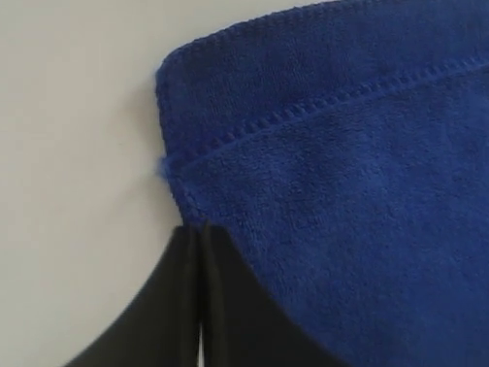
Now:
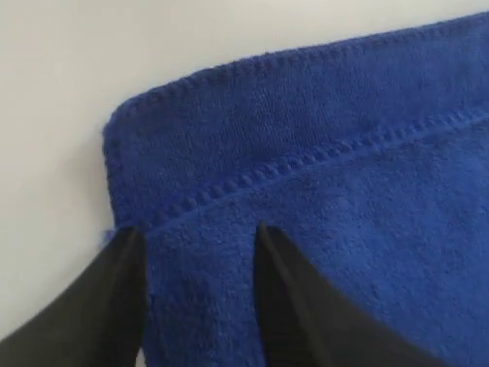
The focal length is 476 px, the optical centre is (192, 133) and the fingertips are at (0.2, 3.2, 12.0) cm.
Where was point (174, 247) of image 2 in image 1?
[216, 172]
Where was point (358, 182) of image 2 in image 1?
[376, 118]
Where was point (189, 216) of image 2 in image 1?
[228, 147]
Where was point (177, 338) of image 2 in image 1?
[221, 243]
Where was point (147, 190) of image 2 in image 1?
[192, 127]
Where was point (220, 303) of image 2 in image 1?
[256, 217]
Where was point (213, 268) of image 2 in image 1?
[250, 189]
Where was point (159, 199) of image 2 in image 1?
[202, 134]
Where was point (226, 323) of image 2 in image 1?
[261, 233]
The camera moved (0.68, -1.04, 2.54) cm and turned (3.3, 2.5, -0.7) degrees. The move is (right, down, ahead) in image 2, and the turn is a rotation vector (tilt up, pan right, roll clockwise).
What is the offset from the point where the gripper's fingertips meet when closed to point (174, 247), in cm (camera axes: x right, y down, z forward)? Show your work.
In image 1: (216, 172)
Lens distortion: small
With the camera's turn undone = (216, 172) rotated by (-3.3, -2.5, 0.7) degrees = (195, 200)
Shift in y = 200 − 247 = -47 px
Pixels from centre = 200 − 133 = 67 px
Depth = (focal length × move down − pixels from centre × move ahead) / shift = (476 × (-1.04) − 67 × 2.54) / (-47) = (-495.04 − 170.18) / (-47) = -665.22 / (-47) = 14.2 cm
Right of the camera = (x − centre x) × depth / focal length = (174 − 192) × 14.2 / 476 = -0.5 cm
Down from the camera = (y − centre y) × depth / focal length = (247 − 133) × 14.2 / 476 = 3.4 cm
Offset = (right, down, depth) − fingertips = (-0.5, 3.4, 14.2) − (0.2, 3.2, 12.0) = (-0.7, 0.2, 2.2) cm
If I closed now, would that point be between the fingertips? no
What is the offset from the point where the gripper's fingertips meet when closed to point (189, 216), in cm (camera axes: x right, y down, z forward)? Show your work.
In image 1: (228, 147)
Lens distortion: small
With the camera's turn undone = (228, 147) rotated by (-3.3, -2.5, 0.7) degrees = (207, 175)
Shift in y = 175 − 216 = -41 px
Pixels from centre = 175 − 133 = 42 px
Depth = (focal length × move down − pixels from centre × move ahead) / shift = (476 × (-1.04) − 42 × 2.54) / (-41) = (-495.04 − 106.68) / (-41) = -601.72 / (-41) = 14.7 cm
Right of the camera = (x − centre x) × depth / focal length = (189 − 192) × 14.7 / 476 = -0.1 cm
Down from the camera = (y − centre y) × depth / focal length = (216 − 133) × 14.7 / 476 = 2.6 cm
Offset = (right, down, depth) − fingertips = (-0.1, 2.6, 14.7) − (0.2, 3.2, 12.0) = (-0.3, -0.6, 2.7) cm
If I closed now, would that point be between the fingertips? no
